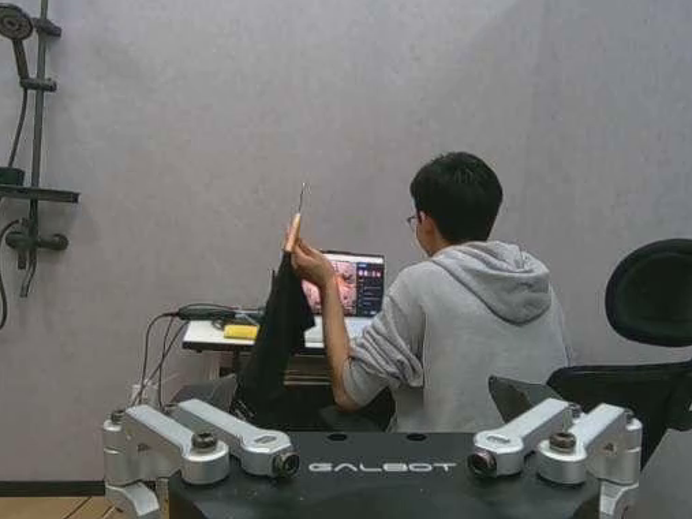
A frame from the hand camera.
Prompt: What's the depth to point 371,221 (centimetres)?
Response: 208.3 centimetres

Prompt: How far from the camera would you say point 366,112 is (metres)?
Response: 2.040 metres

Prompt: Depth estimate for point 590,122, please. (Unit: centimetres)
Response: 181.2 centimetres

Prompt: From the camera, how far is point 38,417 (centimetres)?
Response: 190.8 centimetres

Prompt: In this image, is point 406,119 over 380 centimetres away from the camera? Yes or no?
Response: No

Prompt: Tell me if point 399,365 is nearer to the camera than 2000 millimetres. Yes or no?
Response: Yes

